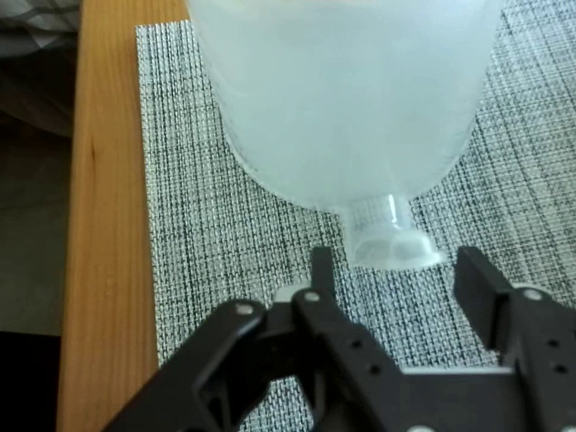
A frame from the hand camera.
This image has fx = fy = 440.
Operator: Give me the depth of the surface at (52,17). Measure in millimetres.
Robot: I'd say 584 millimetres.
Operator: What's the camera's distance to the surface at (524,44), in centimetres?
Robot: Estimated at 22.3 centimetres.
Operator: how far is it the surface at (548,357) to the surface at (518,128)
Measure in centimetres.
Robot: Close to 15.3 centimetres.
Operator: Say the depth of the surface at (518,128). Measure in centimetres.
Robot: Depth: 20.9 centimetres.
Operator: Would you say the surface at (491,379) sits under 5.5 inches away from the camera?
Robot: Yes
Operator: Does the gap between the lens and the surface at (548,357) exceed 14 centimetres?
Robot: No
